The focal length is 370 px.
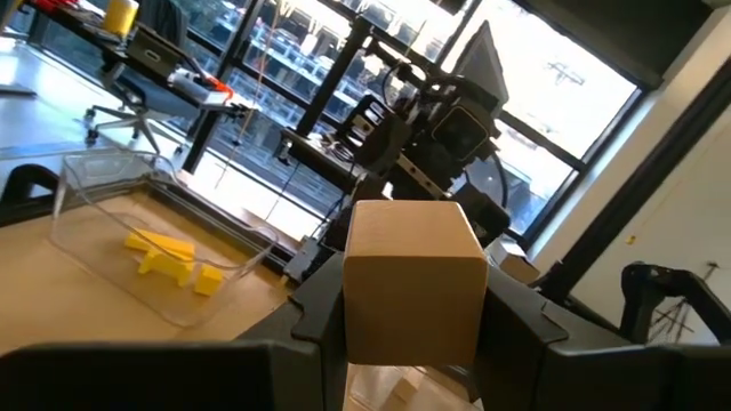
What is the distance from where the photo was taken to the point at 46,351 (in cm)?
3.6

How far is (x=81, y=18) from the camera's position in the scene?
1.871 meters

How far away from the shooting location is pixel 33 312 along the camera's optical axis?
375mm

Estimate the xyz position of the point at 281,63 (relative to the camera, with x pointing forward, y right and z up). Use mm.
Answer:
(3349, -797, 1329)

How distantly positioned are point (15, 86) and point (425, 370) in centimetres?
366.2

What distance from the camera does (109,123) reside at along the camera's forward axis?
2.913 meters

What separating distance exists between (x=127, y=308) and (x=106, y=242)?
0.115 meters

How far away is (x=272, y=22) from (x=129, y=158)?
122.49 inches

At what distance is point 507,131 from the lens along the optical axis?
11.545 ft

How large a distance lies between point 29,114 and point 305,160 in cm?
259.8

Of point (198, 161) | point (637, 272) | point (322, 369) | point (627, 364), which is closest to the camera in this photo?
point (627, 364)

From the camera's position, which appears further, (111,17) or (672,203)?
(672,203)

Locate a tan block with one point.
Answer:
[411, 281]

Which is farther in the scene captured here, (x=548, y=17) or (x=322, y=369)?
(x=548, y=17)

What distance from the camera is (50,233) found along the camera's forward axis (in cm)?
47.4

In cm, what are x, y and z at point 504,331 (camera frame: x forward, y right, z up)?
(7.2, 2.6, -2.4)

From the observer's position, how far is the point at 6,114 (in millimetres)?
2381

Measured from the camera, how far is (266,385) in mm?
41
